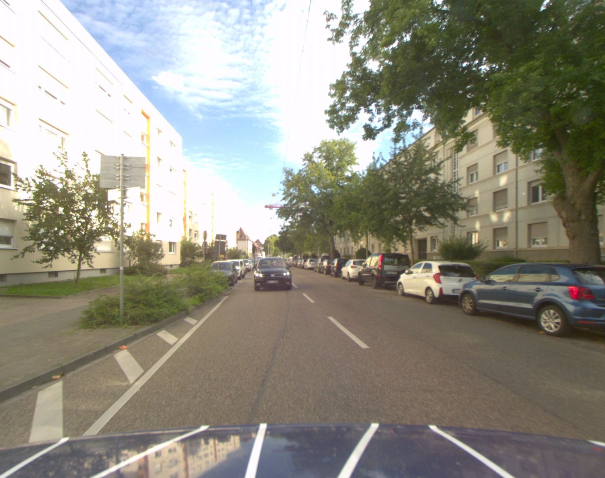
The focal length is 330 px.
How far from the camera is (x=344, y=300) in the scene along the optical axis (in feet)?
40.1

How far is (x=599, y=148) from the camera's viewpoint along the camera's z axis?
10.3m

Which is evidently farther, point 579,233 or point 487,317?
point 579,233

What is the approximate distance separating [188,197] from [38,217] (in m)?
36.2

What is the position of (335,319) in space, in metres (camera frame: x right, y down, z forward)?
(0.80, 2.13, 8.74)

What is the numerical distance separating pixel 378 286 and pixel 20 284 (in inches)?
682

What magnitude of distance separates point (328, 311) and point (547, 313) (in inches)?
197

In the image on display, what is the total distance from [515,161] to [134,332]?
29.2m

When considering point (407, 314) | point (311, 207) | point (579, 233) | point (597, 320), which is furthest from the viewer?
point (311, 207)

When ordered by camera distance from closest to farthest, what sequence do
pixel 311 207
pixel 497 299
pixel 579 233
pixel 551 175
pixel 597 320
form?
pixel 597 320, pixel 497 299, pixel 579 233, pixel 551 175, pixel 311 207

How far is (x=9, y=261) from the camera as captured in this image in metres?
13.6

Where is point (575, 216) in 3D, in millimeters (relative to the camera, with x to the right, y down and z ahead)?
(8662, -655, 11894)

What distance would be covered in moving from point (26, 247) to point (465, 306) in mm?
18627

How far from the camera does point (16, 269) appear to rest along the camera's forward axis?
14.0 m

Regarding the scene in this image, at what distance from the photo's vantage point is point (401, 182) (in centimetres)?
2587

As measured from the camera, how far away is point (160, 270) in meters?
23.2

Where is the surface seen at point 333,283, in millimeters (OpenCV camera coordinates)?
(1689, 2698, 19887)

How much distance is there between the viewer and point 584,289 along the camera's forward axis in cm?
671

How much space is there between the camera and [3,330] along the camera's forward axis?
6707 millimetres

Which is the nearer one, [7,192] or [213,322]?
[213,322]

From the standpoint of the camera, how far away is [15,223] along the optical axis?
1407cm

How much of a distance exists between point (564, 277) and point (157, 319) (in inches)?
334

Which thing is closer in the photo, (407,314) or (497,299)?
(497,299)
